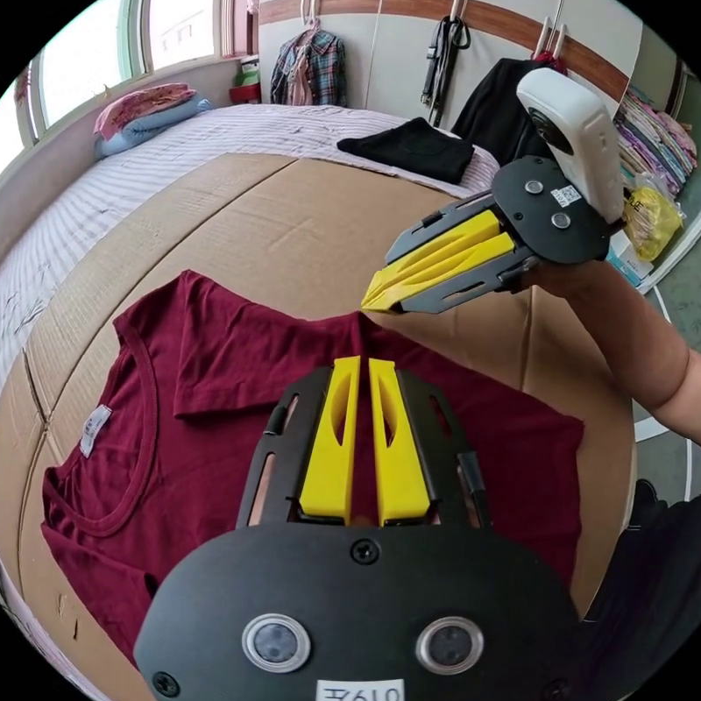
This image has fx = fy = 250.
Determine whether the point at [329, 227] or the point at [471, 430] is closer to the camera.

point at [471, 430]

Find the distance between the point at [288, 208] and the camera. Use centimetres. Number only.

54.6

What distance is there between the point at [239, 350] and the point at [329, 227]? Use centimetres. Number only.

34.1

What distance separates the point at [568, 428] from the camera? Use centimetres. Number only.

30.0

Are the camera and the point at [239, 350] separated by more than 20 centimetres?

yes

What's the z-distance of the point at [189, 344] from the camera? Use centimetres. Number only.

33.6

